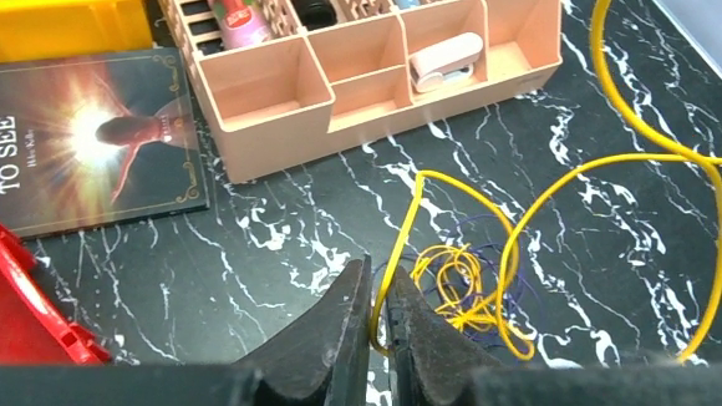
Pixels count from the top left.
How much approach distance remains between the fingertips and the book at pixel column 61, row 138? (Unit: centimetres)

23.1 cm.

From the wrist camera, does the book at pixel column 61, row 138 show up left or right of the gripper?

Left.

